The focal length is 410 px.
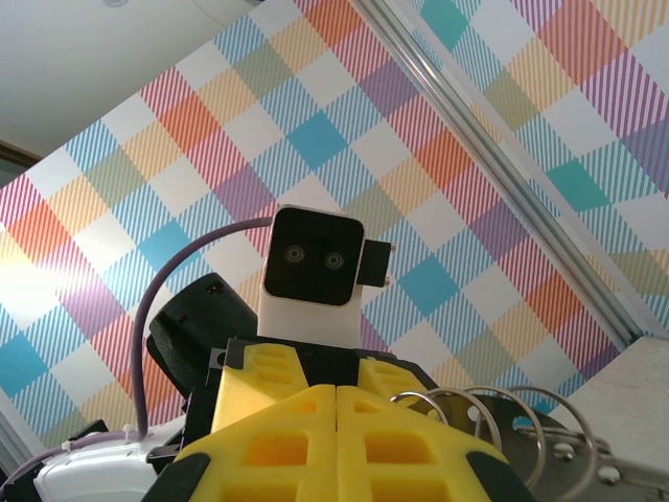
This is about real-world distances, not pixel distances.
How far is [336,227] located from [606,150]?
54.5cm

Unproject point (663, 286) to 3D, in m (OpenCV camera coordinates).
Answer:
(0.520, 0.052, 0.634)

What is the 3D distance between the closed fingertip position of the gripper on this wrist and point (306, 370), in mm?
86

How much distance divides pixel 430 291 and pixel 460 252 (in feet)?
0.31

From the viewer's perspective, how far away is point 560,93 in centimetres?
56.5

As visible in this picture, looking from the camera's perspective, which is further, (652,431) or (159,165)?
(159,165)

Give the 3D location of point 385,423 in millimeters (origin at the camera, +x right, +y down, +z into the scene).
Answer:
(10, 30, 72)

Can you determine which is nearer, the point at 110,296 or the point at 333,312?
the point at 333,312

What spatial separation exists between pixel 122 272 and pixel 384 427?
31.56 inches

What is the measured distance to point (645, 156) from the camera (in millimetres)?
513

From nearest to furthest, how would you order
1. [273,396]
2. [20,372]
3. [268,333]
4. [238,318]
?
[273,396] < [268,333] < [238,318] < [20,372]

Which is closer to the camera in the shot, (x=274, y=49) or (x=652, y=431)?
(x=652, y=431)

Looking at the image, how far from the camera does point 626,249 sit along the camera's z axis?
651 millimetres

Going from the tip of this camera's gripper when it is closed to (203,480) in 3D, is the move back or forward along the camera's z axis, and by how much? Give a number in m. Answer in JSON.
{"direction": "back", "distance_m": 0.036}

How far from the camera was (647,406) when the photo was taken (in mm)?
586

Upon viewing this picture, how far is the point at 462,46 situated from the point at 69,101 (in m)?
2.19

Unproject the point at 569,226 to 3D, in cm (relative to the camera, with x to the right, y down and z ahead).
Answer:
(43.6, -4.7, 74.2)

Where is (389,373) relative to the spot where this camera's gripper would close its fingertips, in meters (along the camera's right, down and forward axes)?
(0.022, 0.012, 0.065)

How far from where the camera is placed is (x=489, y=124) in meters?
0.75

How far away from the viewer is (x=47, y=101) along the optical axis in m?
2.04

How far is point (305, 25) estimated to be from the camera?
31.60 inches

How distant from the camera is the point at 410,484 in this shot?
0.190 ft

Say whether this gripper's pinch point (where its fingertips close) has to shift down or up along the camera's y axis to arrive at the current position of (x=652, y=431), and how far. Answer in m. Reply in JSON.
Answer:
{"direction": "down", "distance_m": 0.204}

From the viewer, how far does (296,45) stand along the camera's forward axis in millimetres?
800

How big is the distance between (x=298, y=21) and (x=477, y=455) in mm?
890

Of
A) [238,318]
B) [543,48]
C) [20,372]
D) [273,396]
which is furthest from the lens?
[20,372]

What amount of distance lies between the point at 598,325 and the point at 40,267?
1.07 meters
